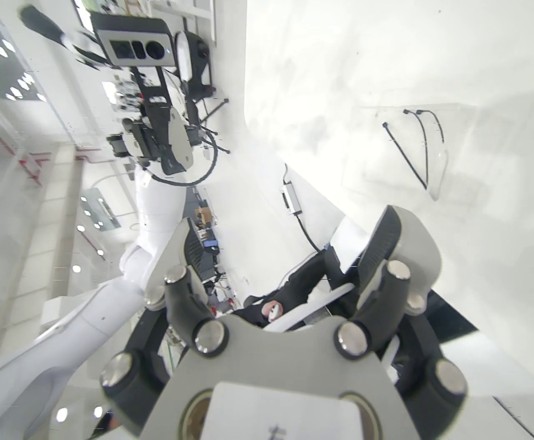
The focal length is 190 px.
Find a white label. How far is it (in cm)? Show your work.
Pixel: (242, 411)
Edge pixels: (208, 411), (358, 411)
Apparent span = 358 - 208 = 150 px
True span ≈ 3.6 cm
Depth = focal length × true span / apparent span = 190 × 3.6 / 150 = 4.6 cm
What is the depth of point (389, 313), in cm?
6.3
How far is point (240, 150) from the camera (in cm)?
225.7
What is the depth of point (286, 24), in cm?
30.0
